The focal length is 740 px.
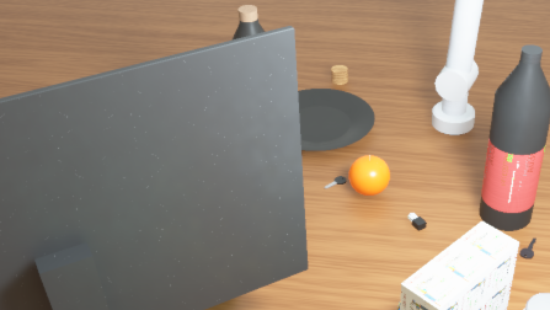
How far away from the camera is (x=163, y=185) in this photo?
32.78 inches

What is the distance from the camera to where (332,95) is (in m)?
1.552

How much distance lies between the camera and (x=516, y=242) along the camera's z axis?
0.898 meters

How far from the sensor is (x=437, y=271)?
0.869 metres

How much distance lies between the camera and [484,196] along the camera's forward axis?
1200 mm

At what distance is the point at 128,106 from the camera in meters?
0.765

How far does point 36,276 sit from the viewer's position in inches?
32.48

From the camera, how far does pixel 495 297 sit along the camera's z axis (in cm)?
92.3
